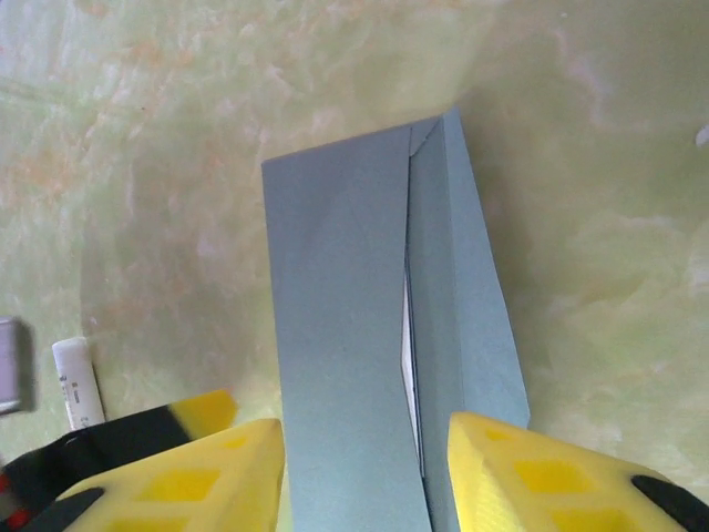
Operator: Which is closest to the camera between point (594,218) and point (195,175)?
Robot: point (594,218)
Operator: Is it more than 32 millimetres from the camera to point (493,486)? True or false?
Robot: true
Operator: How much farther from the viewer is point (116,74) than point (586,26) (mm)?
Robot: approx. 177 millimetres
